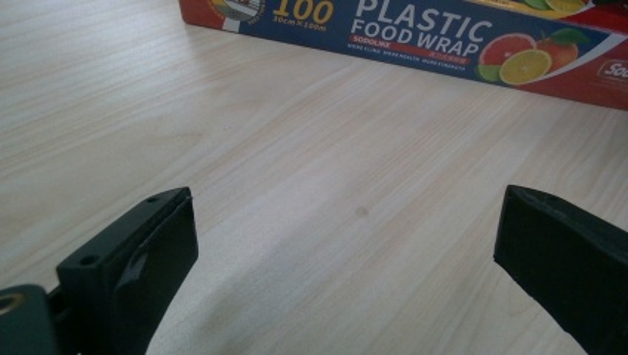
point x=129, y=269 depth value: 6.2 centimetres
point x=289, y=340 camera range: 12.8 centimetres
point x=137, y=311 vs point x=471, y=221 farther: point x=471, y=221
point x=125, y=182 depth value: 15.1 centimetres
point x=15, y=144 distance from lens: 15.2 centimetres
